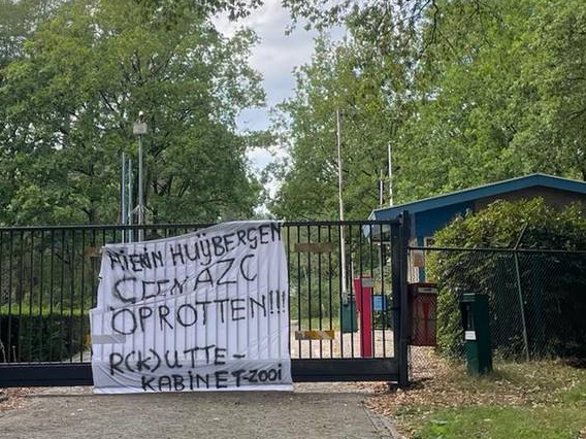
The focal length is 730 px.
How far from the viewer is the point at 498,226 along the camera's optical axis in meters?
12.4

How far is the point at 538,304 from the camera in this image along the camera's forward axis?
11.8 m

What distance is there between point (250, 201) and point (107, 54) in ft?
32.6

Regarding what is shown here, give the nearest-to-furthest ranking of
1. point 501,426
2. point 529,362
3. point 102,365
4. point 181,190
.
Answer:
point 501,426 → point 102,365 → point 529,362 → point 181,190

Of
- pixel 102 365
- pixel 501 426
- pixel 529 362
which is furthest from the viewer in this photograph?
pixel 529 362

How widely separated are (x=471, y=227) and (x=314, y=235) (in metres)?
13.4

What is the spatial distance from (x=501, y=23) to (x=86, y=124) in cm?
2504

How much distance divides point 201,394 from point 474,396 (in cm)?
325

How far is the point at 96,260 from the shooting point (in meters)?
9.57

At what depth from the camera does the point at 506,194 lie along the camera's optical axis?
1793 cm

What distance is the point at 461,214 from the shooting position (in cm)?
1864

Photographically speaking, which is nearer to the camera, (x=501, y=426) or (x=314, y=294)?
(x=501, y=426)

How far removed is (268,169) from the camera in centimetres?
4929

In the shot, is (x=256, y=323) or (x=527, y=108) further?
(x=527, y=108)

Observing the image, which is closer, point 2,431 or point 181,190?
point 2,431

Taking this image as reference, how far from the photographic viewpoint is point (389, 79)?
42.7 ft

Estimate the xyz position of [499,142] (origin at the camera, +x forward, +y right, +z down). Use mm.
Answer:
(31518, 8769, -3262)

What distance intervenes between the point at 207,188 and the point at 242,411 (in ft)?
91.8

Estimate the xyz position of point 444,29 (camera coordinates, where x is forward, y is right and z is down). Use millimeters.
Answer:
(13045, 2658, -3353)

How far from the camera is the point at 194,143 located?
33.6 metres

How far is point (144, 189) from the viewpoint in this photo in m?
35.3

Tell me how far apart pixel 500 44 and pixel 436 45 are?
1909 centimetres

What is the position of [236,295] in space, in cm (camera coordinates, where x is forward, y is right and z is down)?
(923, -71, 96)
